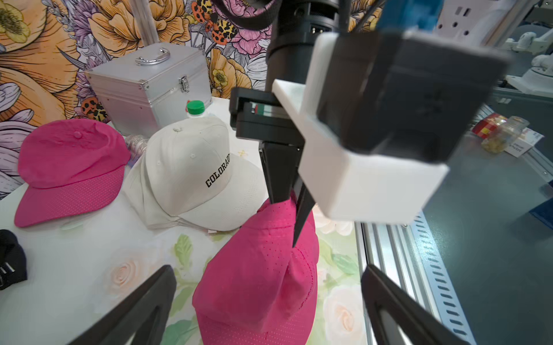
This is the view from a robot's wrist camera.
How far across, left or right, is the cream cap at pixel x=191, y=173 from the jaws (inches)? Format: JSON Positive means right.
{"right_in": -5.4}
